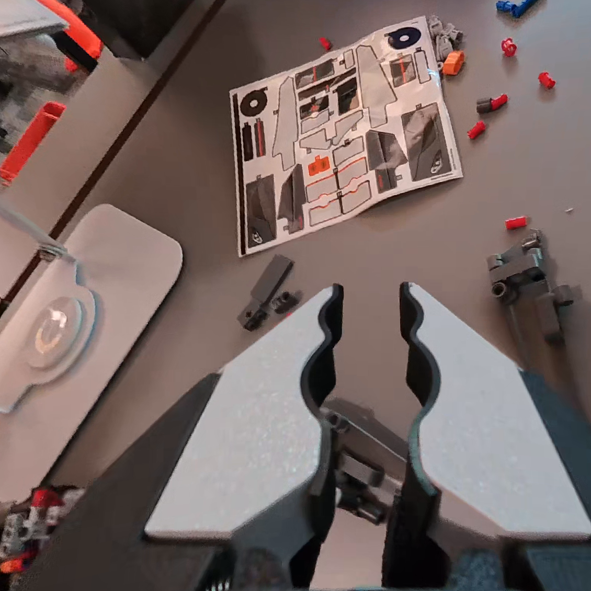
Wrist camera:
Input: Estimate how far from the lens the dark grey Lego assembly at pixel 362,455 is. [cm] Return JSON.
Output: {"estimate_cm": 19.8}
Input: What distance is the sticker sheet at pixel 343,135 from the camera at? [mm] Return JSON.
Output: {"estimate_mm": 297}
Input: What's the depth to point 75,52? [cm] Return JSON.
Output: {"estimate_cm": 184.7}
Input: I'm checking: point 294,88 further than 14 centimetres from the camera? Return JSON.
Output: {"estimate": true}
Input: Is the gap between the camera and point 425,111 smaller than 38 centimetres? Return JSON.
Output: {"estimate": true}
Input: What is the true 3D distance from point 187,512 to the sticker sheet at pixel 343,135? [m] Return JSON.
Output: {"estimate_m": 0.275}
